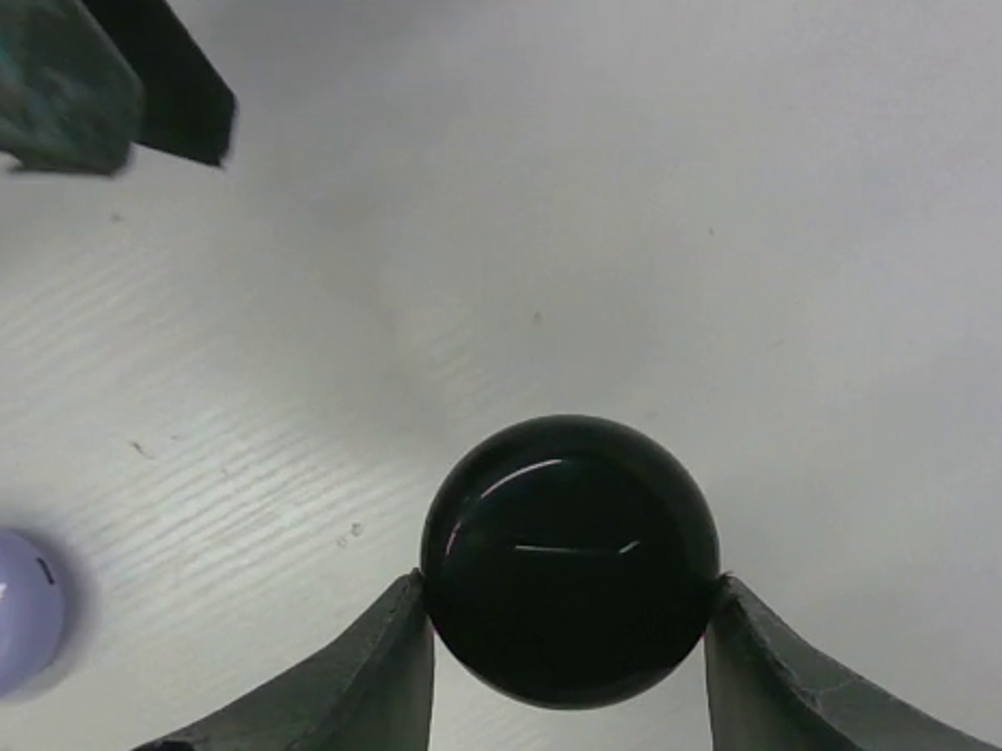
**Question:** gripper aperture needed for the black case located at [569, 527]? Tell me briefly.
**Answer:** In reality, the black case located at [569, 527] is 4.6 centimeters wide.

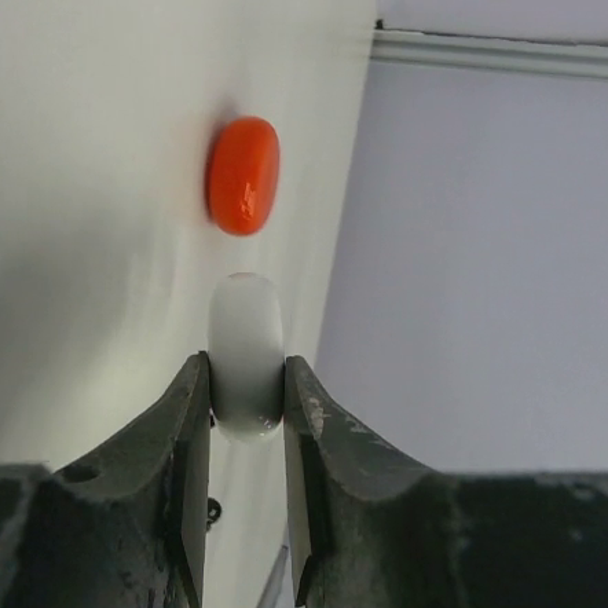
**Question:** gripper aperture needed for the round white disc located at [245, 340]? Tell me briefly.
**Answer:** In reality, the round white disc located at [245, 340] is 1.9 centimeters wide.

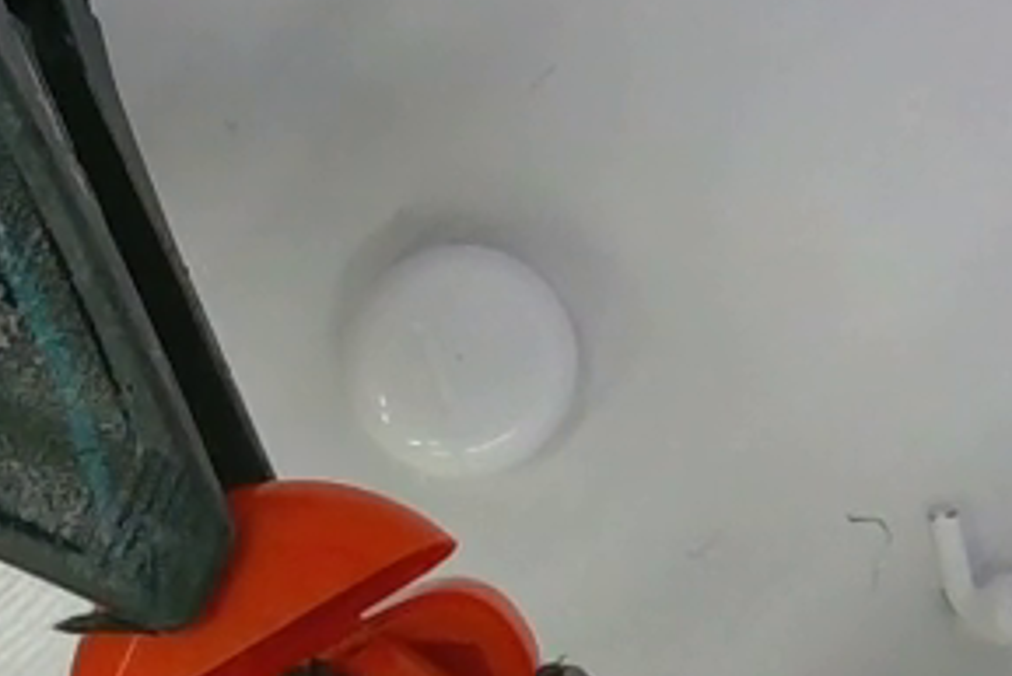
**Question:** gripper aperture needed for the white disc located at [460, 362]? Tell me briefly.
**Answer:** In reality, the white disc located at [460, 362] is 4.9 centimeters wide.

